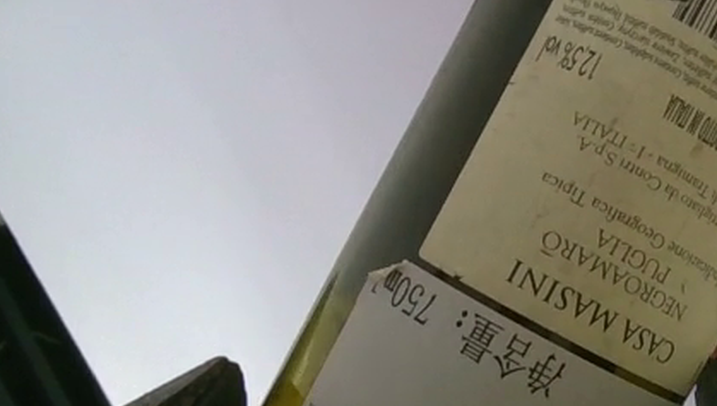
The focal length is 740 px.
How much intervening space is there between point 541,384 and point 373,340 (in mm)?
27

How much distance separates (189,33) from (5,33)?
0.810ft

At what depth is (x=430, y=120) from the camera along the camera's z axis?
0.12m

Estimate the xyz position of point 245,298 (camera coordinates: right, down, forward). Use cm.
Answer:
(-12.4, 11.0, 86.8)

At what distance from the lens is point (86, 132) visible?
926 mm

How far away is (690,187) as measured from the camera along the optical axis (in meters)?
0.11

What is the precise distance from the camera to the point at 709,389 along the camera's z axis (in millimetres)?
126

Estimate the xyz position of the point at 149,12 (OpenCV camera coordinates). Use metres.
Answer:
(-0.217, -0.201, 0.864)

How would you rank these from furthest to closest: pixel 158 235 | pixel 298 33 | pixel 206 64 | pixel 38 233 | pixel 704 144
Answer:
pixel 38 233 → pixel 158 235 → pixel 206 64 → pixel 298 33 → pixel 704 144

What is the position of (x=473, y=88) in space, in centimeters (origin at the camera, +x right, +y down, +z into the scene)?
(1.9, -1.8, 12.0)

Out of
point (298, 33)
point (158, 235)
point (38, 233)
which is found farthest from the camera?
point (38, 233)

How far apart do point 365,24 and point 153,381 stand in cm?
50.6

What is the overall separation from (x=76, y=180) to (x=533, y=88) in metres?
0.91

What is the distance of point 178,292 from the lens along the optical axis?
90.7 centimetres

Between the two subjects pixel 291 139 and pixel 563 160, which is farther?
pixel 291 139

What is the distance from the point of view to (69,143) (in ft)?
3.08

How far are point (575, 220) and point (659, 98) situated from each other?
22 millimetres

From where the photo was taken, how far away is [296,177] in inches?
32.20

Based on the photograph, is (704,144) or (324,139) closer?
(704,144)

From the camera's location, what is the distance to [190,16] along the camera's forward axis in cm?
84.3

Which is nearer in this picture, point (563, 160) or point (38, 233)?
point (563, 160)

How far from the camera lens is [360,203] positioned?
790mm

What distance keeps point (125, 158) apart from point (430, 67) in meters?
0.38
